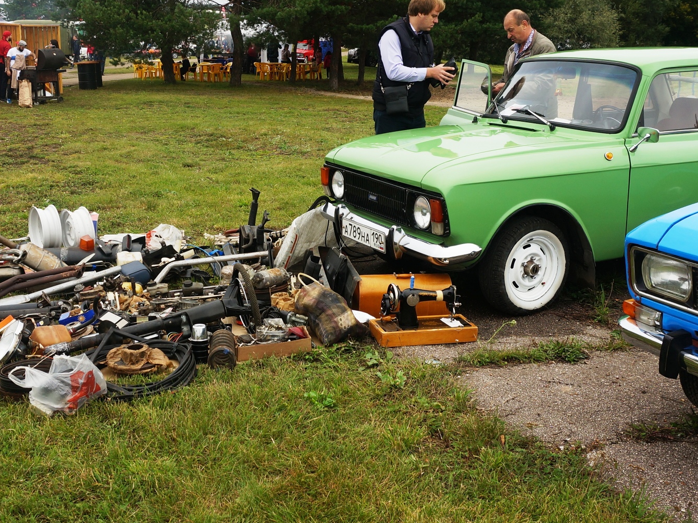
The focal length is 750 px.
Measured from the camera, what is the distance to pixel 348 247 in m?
6.31

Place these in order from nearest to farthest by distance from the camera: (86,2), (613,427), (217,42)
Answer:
(613,427), (86,2), (217,42)

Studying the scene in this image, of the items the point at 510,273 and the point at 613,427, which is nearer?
the point at 613,427

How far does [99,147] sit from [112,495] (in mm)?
11207

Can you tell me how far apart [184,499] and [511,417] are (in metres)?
1.66

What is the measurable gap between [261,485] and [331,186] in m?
3.24

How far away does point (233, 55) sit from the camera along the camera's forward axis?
30.3 metres

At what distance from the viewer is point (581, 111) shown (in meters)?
5.54

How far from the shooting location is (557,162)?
16.4 ft

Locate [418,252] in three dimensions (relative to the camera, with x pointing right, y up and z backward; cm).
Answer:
(45, 6, -484)

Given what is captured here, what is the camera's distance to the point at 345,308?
4.73 metres

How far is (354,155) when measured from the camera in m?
5.64

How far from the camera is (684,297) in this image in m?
3.26

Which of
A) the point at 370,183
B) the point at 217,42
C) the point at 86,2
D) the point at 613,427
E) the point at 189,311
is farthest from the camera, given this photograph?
the point at 217,42

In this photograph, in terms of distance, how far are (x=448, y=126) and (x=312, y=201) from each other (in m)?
2.97

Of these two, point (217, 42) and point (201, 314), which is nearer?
point (201, 314)

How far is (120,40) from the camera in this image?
24478 millimetres

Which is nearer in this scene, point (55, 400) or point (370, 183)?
point (55, 400)

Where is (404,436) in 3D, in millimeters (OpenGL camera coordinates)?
(266, -829, -3547)

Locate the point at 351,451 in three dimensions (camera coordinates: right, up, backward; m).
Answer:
(0.01, -0.86, -3.41)

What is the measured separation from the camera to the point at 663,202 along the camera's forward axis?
5320mm

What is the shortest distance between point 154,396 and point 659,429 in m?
2.54

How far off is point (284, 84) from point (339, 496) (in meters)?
30.1
